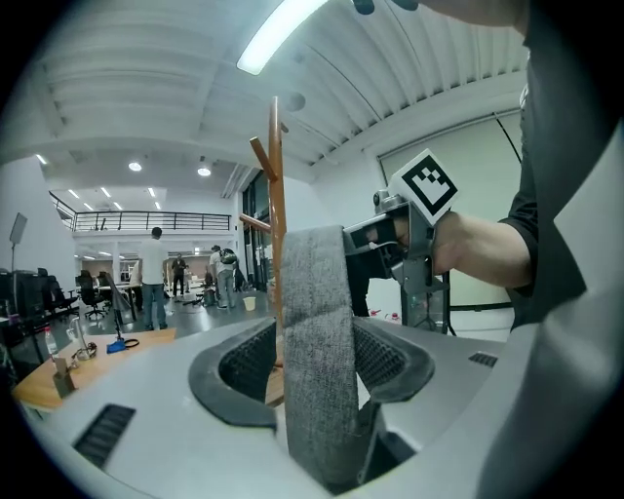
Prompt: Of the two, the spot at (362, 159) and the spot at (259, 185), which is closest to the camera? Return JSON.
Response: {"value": "spot at (362, 159)"}

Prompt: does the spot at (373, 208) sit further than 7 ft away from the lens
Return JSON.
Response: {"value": false}

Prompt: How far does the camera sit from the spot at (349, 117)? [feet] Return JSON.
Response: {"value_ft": 4.7}

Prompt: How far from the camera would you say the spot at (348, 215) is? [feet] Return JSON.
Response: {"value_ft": 6.8}

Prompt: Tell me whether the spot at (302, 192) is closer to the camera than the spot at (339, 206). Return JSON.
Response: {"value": false}

